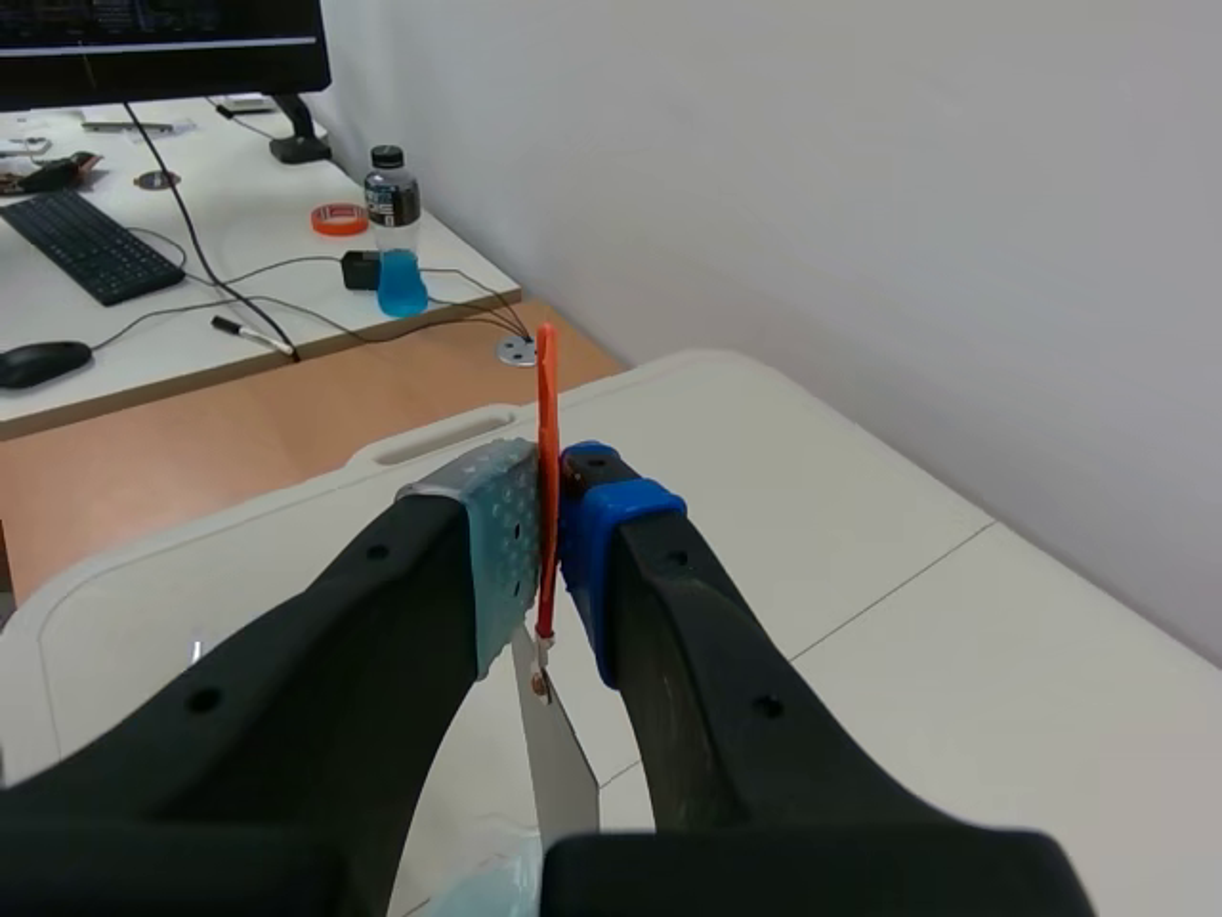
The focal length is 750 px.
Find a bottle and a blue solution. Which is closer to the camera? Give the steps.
Bottle: pixel (392, 191), depth ≈ 92.0 cm
Blue solution: pixel (401, 287), depth ≈ 101.7 cm
Comparison: 92.0 < 101.7
Answer: bottle
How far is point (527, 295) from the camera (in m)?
1.120
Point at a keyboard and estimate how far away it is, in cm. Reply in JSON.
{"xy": [117, 268], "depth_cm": 103.2}
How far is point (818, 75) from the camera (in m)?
0.637
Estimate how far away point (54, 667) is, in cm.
36.4
